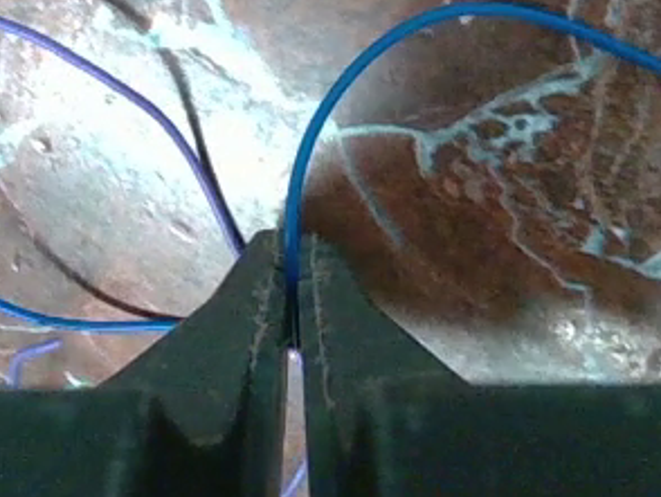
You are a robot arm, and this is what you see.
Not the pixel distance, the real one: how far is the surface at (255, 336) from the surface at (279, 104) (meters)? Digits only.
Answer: 0.056
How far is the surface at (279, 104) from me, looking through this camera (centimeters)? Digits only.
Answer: 14.3
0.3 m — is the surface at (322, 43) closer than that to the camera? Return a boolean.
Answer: true
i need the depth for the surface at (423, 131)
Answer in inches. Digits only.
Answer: 5.5
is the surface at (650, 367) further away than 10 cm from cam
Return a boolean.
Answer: true
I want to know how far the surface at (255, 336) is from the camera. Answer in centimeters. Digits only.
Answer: 9.8
